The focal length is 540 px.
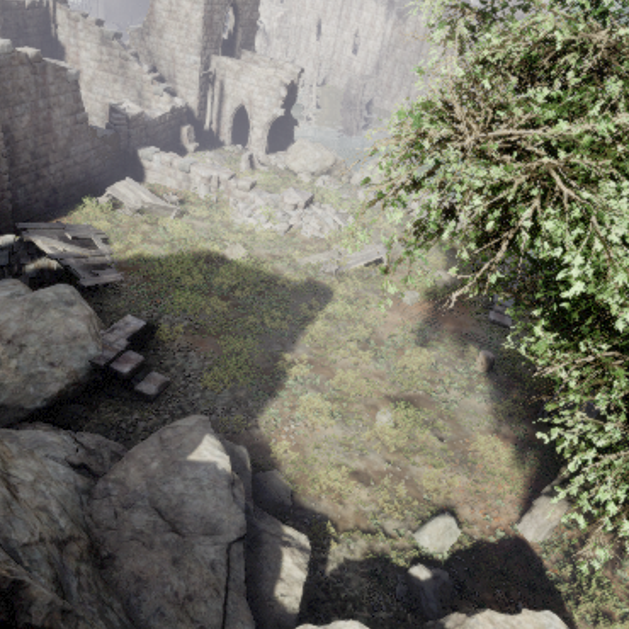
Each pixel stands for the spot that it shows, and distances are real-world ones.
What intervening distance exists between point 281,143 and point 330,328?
2425 cm

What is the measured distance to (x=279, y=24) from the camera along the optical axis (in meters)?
75.7

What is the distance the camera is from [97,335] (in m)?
14.7

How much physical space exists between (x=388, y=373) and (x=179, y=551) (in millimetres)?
9320

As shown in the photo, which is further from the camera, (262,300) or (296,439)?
(262,300)

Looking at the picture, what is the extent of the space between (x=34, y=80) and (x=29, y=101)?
0.82 m

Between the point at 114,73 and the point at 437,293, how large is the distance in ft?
78.1

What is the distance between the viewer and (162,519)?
9.47 meters

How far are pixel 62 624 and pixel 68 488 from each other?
4236 mm

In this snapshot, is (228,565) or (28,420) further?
(28,420)

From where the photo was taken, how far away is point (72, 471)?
10171mm

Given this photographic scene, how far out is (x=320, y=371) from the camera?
16416 mm

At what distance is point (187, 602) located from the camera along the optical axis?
8.13 m

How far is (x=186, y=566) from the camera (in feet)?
28.4

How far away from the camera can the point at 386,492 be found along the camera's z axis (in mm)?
12744

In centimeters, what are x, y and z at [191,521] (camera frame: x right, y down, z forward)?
(-225, 371, 954)

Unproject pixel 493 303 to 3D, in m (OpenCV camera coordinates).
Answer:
(6.40, -0.40, 20.97)

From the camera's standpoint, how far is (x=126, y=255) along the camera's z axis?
20820 mm

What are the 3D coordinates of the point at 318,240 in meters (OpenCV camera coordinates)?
(0.05, -3.28, 24.39)

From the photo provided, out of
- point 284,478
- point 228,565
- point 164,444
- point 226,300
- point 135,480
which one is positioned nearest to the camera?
point 228,565

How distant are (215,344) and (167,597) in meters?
9.18

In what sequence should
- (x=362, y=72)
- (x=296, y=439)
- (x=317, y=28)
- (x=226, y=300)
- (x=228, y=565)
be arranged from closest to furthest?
(x=228, y=565), (x=296, y=439), (x=226, y=300), (x=362, y=72), (x=317, y=28)

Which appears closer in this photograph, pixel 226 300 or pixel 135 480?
pixel 135 480
